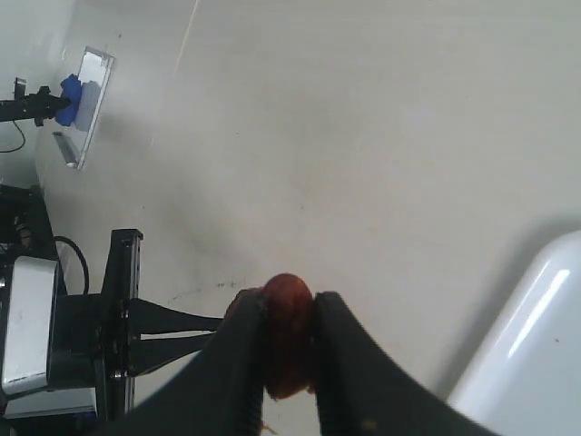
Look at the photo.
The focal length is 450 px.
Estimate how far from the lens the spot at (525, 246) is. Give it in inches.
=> 10.1
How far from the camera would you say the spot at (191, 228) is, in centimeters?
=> 60.0
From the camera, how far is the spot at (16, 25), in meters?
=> 1.895
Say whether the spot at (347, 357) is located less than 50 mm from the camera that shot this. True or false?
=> false
